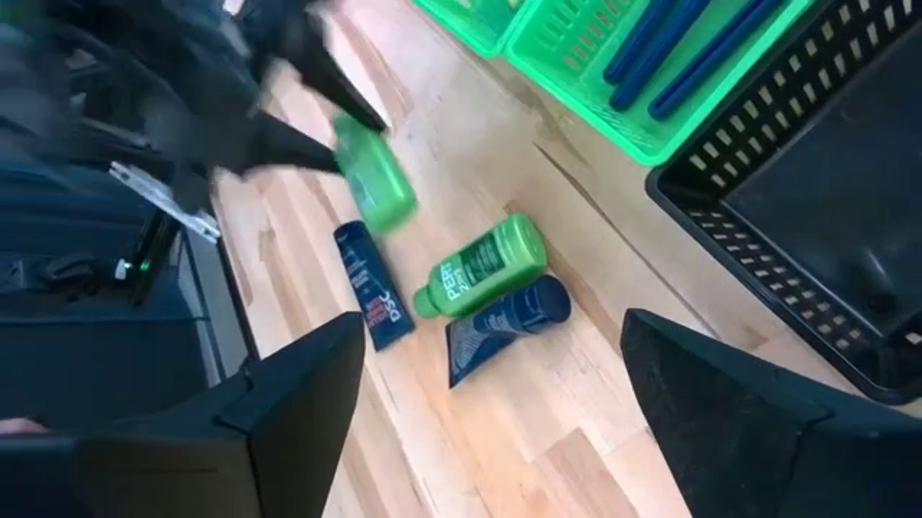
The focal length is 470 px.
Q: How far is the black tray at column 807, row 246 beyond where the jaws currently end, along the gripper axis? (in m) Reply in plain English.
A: Only counting the approach direction, the black tray at column 807, row 246 is forward of the fingertip plane by 0.095 m.
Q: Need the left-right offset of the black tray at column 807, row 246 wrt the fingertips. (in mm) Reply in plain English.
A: Centering the tool tip on the black tray at column 807, row 246 calls for a sideways translation of 141 mm right.
